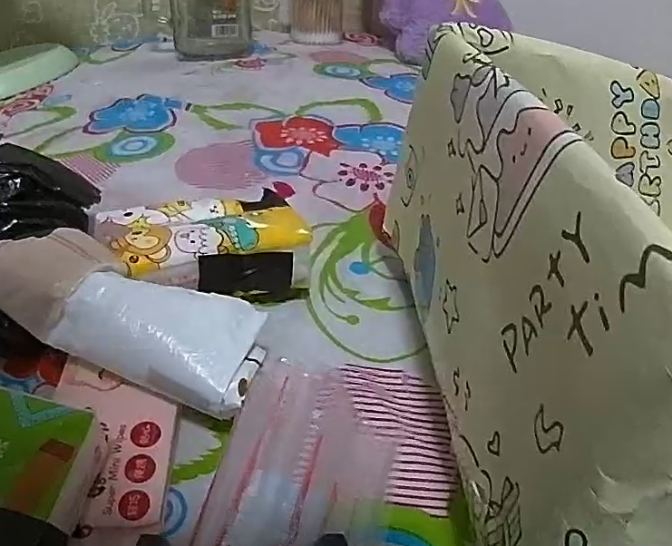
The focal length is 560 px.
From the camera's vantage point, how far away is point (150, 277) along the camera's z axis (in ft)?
0.563

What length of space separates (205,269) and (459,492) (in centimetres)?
10.6

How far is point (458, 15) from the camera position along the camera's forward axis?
1.657 ft

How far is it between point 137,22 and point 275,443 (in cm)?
61.3

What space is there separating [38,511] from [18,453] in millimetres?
16

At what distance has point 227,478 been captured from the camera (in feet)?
0.397

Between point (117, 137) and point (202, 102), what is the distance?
7.6cm

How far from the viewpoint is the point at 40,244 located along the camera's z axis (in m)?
0.160

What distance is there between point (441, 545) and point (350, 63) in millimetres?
460

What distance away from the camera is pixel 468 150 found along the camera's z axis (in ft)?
0.446

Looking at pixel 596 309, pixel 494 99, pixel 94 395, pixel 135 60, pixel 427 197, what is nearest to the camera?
pixel 596 309

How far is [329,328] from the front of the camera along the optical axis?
195 millimetres

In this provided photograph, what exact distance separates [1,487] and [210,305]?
0.077m

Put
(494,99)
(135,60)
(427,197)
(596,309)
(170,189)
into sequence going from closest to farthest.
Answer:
(596,309) < (494,99) < (427,197) < (170,189) < (135,60)

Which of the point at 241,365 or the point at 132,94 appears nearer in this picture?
the point at 241,365

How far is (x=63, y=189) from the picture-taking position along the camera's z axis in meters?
0.210

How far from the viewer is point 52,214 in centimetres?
20.1

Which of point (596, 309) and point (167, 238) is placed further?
point (167, 238)

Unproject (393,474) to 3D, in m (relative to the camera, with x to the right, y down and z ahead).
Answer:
(0.017, 0.055, 0.148)

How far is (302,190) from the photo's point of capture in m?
0.278

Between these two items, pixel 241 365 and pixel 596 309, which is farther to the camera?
pixel 241 365

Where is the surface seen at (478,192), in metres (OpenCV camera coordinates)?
(0.034, -0.020, 0.130)

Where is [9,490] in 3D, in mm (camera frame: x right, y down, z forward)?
(-72, 45, 101)
